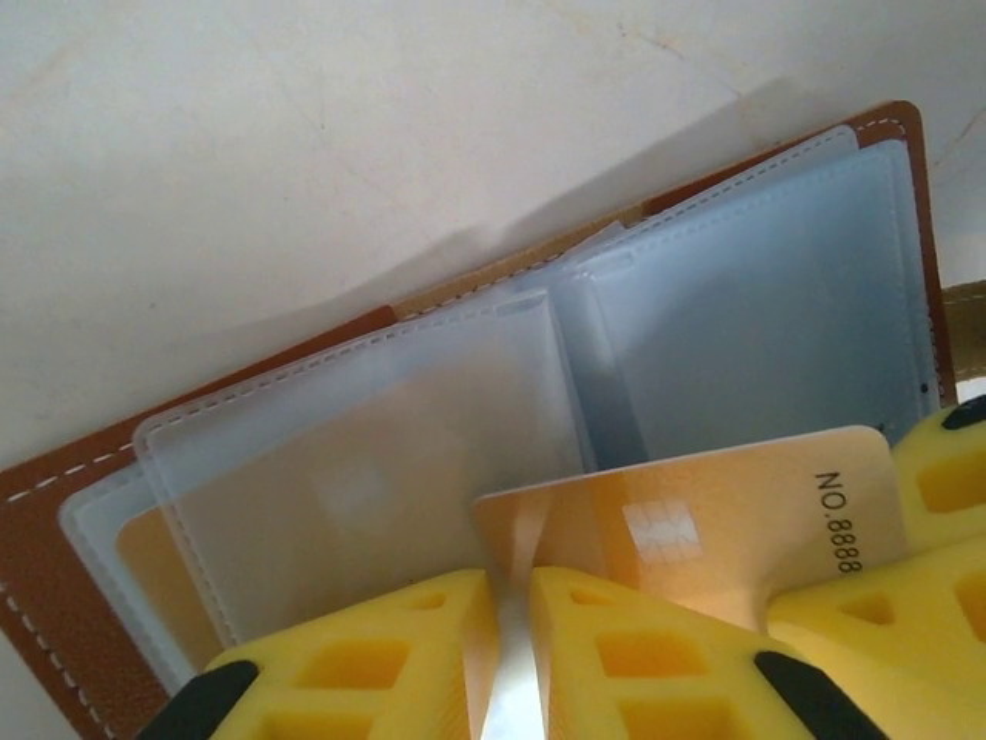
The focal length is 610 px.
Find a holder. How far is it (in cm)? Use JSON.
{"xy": [40, 524], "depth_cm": 7.3}
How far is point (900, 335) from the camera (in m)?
0.113
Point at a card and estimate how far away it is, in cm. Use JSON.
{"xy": [724, 501], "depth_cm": 7.8}
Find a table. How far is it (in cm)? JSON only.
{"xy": [310, 139], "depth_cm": 8.0}
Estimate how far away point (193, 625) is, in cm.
7.9
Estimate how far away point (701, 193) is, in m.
0.097
